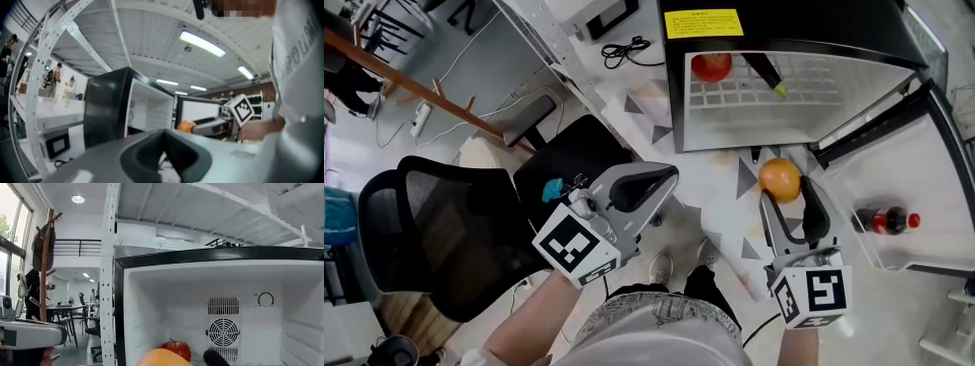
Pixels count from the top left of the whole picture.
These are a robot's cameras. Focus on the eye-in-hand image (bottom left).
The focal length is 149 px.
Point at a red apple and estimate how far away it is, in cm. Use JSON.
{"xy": [176, 348], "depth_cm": 34.1}
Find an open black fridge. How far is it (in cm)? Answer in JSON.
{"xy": [149, 292], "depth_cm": 35.0}
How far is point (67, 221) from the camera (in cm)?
525.7
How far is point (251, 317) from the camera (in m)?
0.395
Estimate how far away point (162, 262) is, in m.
0.248
